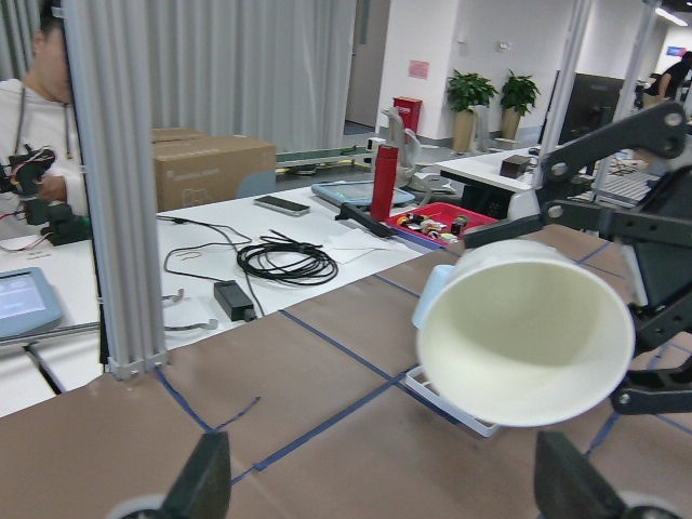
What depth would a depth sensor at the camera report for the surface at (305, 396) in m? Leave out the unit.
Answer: 0.645
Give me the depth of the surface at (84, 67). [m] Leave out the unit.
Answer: 0.475
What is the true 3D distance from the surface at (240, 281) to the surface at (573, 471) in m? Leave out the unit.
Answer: 0.978
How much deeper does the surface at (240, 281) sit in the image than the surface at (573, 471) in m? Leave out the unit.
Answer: 0.937
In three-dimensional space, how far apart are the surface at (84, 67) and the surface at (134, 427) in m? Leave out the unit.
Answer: 0.379
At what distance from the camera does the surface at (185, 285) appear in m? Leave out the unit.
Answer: 1.015
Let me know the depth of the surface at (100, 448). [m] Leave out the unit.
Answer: 0.529
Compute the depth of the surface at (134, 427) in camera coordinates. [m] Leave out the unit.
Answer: 0.559
